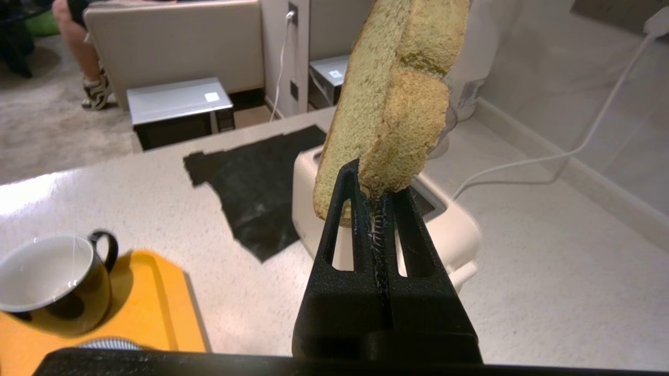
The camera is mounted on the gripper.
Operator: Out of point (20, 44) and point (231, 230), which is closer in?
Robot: point (231, 230)
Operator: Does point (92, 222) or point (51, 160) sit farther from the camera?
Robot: point (51, 160)
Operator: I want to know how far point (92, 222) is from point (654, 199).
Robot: 900 mm
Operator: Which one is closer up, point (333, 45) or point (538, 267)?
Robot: point (538, 267)
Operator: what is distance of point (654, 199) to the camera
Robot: 555 mm
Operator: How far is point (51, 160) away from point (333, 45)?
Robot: 1639 mm
